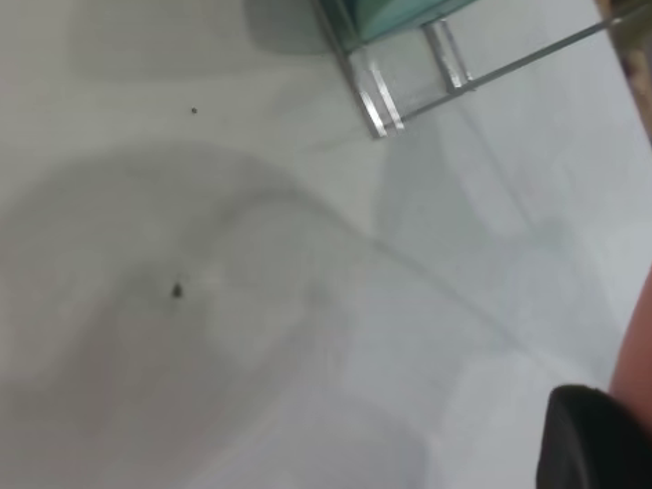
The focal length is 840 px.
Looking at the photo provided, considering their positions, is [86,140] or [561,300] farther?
[561,300]

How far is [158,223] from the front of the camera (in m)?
0.266

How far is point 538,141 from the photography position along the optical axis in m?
0.521

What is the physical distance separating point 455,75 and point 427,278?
0.405 ft

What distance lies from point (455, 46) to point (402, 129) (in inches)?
3.29

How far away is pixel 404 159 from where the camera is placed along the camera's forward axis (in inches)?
15.51

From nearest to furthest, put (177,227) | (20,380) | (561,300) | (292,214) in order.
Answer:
(20,380)
(177,227)
(292,214)
(561,300)

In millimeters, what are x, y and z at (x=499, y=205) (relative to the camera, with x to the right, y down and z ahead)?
(93, -21, 460)

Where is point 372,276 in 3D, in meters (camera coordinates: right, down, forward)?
(0.019, 0.014, 0.351)

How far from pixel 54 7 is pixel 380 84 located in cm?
16.8

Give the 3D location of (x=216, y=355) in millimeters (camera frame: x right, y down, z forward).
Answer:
(-36, 36, 272)

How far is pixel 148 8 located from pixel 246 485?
0.529 ft

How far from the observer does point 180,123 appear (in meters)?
0.284

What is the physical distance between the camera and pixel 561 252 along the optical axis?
512 millimetres

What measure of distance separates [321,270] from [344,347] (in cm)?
3.1

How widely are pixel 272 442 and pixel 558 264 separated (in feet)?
0.902

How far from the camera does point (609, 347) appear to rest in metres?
0.537

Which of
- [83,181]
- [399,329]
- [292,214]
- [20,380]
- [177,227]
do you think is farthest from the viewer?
[399,329]

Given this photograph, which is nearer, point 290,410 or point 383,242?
point 290,410

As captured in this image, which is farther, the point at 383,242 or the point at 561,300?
the point at 561,300

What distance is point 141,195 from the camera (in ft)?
0.864

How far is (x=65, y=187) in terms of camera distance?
242mm

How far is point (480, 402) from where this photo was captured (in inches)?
15.60
